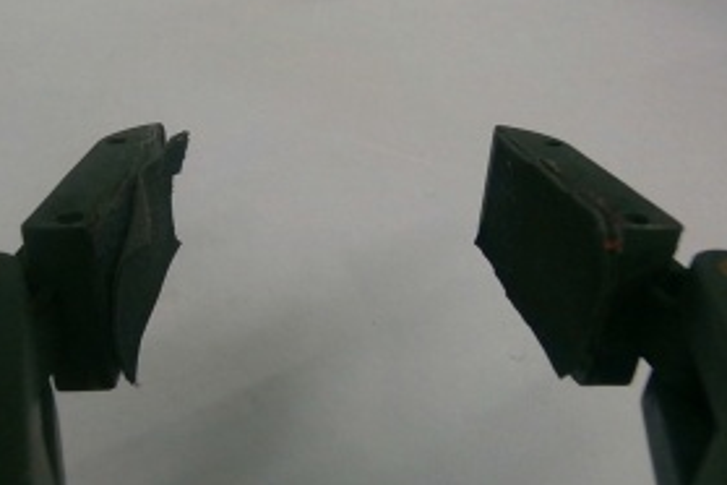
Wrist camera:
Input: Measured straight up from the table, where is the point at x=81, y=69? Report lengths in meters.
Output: 0.00 m
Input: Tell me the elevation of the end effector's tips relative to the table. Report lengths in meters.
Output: 0.05 m
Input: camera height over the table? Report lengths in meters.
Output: 0.13 m
